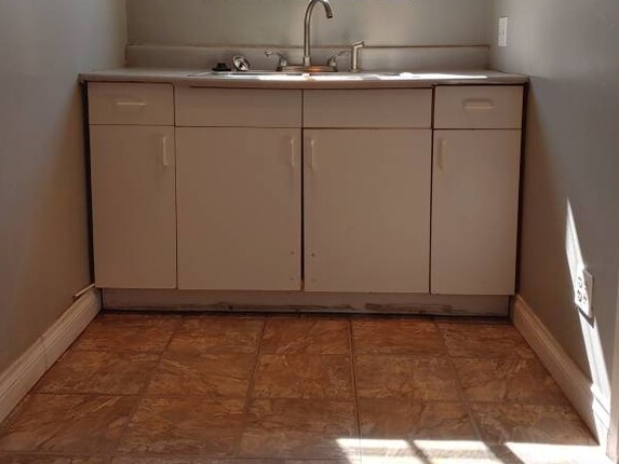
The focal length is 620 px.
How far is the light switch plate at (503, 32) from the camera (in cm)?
247.5
